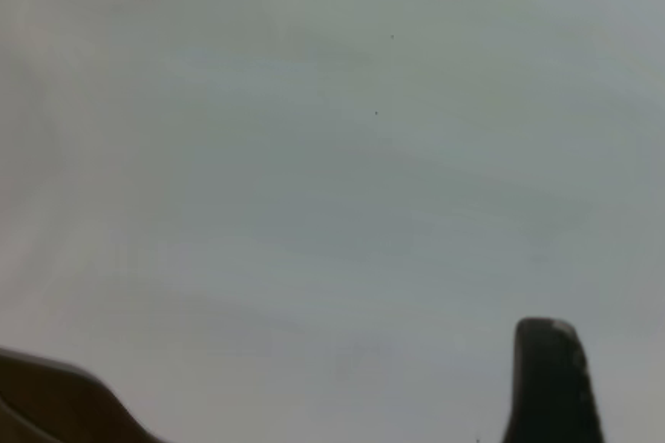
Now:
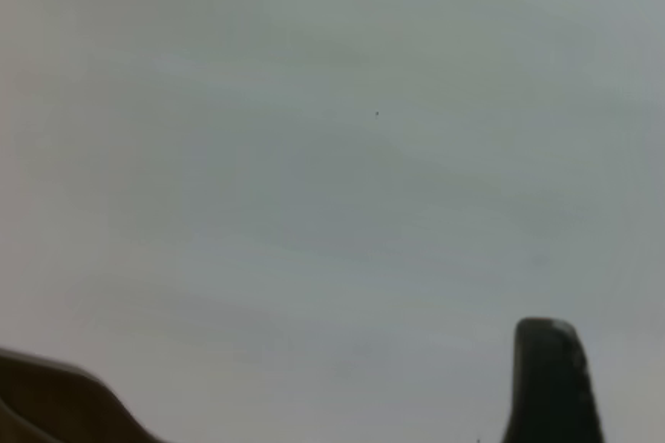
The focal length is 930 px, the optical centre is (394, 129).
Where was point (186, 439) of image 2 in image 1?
[185, 439]
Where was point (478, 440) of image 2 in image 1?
[478, 440]
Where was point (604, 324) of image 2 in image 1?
[604, 324]
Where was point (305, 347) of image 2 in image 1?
[305, 347]
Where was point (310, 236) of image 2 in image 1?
[309, 236]
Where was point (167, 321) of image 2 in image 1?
[167, 321]
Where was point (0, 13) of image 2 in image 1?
[0, 12]
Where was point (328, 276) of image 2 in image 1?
[328, 276]
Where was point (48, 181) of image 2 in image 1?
[47, 181]
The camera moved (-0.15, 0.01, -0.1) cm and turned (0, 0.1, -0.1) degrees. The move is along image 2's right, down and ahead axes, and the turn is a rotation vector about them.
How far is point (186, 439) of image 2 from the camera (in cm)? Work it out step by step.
Same point in image 1: (185, 439)
Lens distortion: small
Corrected for the turn = (185, 439) rotated by (0, -0.1, 0.1) degrees = (183, 439)
Disparity in x = 183 - 186 = -3 px, too small to triangulate
Estimated depth ≈ 44.3 cm
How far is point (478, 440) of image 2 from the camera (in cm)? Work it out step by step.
Same point in image 1: (478, 440)
Lens distortion: small
Corrected for the turn = (478, 440) rotated by (0, -0.1, 0.1) degrees = (476, 440)
Disparity in x = 476 - 478 = -2 px, too small to triangulate
Estimated depth ≈ 44.5 cm
